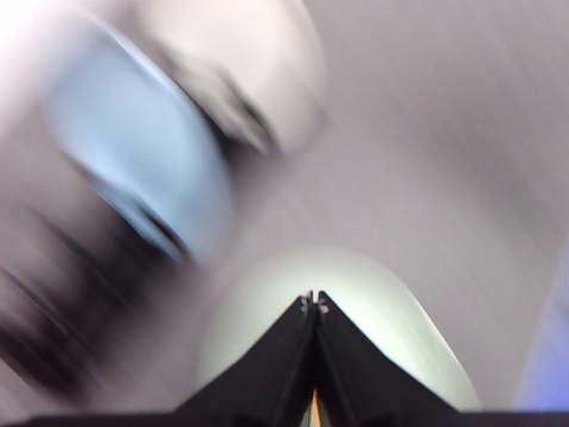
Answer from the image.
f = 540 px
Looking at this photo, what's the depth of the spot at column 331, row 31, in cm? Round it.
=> 75 centimeters
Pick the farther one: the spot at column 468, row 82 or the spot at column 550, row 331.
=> the spot at column 468, row 82
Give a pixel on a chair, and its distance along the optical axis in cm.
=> I can't find the chair in this picture.
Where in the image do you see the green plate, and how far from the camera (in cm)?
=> column 400, row 320, 49 centimeters
